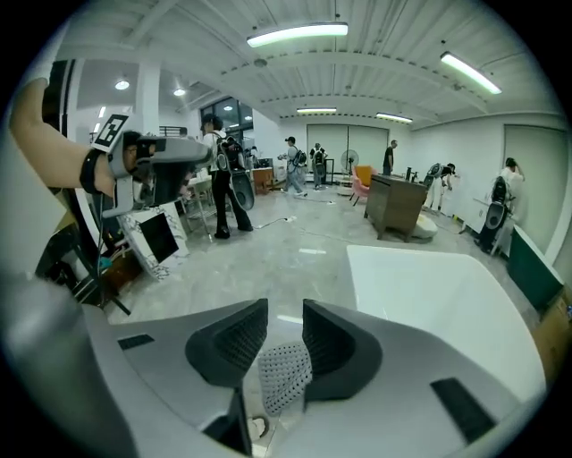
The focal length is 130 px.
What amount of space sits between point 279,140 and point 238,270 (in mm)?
5521

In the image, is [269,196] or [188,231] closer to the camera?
[188,231]

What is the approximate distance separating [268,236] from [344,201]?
2304mm

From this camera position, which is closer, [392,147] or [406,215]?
[406,215]

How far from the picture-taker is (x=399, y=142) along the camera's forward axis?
386.0 centimetres

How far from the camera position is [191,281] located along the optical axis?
3.341ft

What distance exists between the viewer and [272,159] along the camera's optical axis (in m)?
5.228

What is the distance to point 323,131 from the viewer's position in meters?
4.431

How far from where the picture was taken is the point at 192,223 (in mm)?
2180

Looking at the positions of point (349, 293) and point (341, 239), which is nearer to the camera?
point (349, 293)

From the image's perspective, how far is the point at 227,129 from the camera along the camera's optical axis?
5.204 metres

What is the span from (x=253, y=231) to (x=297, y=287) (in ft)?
3.597

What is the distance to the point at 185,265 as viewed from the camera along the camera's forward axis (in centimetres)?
120.0

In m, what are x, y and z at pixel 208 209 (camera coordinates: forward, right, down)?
(1.984, -1.250, -0.326)

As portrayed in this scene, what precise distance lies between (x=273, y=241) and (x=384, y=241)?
1.442 metres

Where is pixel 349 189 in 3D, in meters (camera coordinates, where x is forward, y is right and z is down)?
(3.898, 1.996, -1.284)

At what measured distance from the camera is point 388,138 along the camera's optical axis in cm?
395.7

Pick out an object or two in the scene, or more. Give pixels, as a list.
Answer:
- mat (284, 377)
